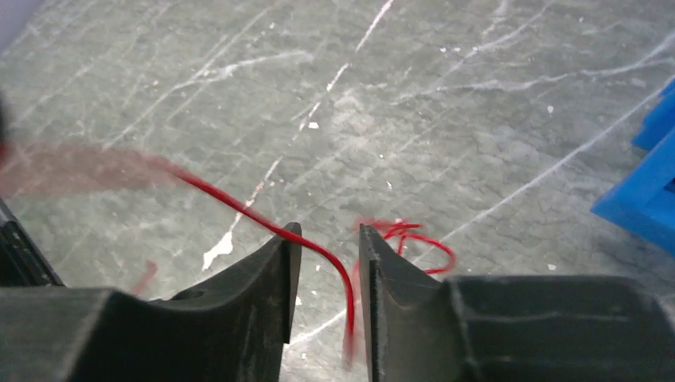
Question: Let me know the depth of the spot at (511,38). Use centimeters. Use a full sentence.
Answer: From the viewpoint of this photo, the spot at (511,38) is 26.3 cm away.

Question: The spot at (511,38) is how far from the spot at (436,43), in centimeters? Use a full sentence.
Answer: The spot at (436,43) and the spot at (511,38) are 5.6 cm apart.

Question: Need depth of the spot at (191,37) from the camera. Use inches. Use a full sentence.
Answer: The spot at (191,37) appears at a camera distance of 14.9 in.

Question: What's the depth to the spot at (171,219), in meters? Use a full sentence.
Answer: The camera sees the spot at (171,219) at a depth of 0.313 m.

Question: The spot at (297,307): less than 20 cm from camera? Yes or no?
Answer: no

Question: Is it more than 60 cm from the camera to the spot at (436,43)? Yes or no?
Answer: no

